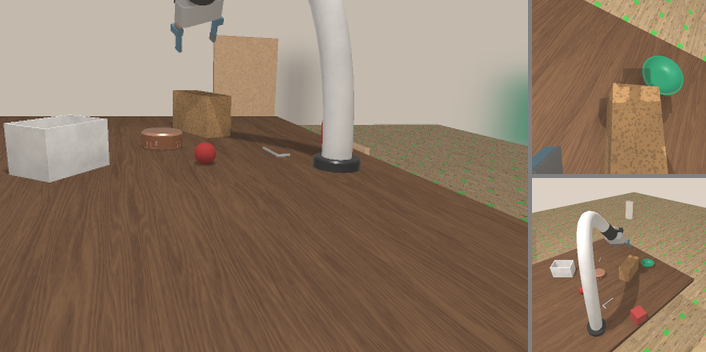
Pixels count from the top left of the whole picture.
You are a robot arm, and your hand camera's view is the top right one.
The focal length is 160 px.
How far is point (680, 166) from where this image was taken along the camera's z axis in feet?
0.929

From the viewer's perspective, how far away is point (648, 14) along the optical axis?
4.943 feet

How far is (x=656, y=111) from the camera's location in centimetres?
21.6

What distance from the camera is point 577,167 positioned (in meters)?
0.265

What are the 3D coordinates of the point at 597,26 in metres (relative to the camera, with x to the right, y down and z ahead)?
(-0.048, -0.146, 0.392)

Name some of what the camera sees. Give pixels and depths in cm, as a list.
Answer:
- box (635, 131): 20.1 cm
- bowl (663, 74): 35.9 cm

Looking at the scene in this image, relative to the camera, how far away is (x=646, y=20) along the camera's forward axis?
4.823ft

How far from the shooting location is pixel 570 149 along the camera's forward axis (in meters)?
0.274

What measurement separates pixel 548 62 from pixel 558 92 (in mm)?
69

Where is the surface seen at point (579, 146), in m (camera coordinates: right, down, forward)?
(-0.063, 0.099, 0.278)

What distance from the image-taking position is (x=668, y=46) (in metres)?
0.404

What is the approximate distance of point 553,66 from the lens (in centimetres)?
33.1
